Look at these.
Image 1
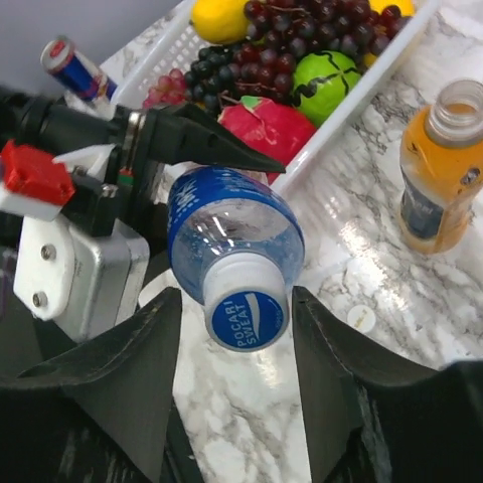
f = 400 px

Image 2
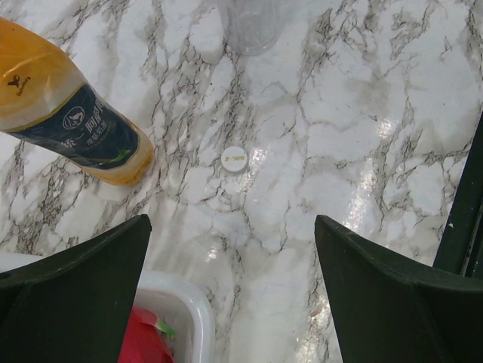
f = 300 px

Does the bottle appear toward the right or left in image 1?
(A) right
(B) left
(A)
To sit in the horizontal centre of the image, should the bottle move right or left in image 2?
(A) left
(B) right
(B)
